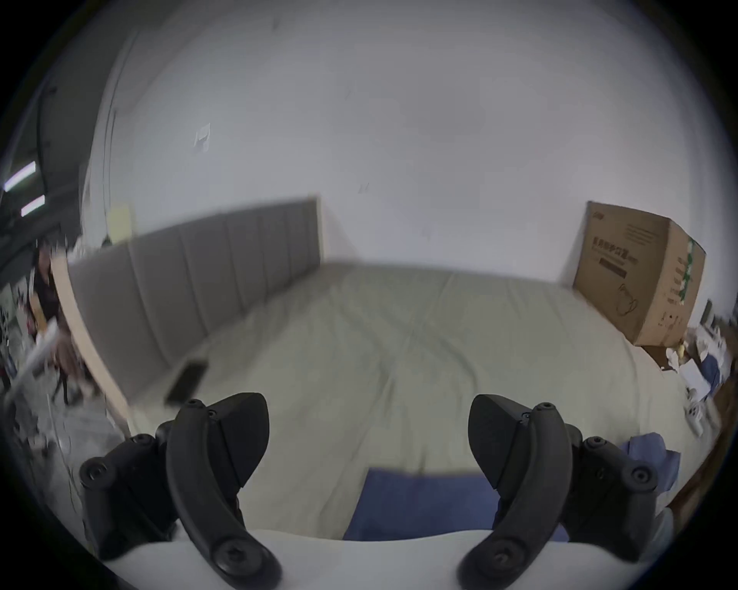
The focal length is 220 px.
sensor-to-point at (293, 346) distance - 52 centimetres
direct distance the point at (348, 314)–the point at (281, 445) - 43 centimetres
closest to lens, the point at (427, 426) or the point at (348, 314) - The point at (427, 426)
